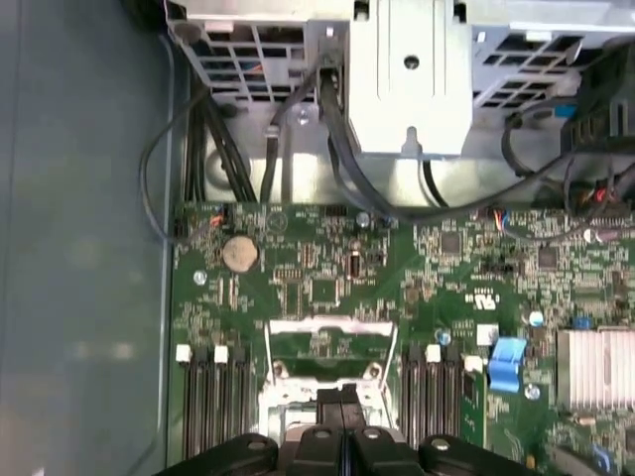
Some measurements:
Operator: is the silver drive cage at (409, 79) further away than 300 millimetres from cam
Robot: No.
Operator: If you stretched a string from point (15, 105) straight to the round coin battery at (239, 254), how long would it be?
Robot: 128 millimetres.
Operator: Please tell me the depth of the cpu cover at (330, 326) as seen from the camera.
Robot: 228 millimetres.
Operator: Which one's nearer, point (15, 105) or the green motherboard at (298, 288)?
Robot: Point (15, 105).
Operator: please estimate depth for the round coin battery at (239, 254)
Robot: 224 millimetres.
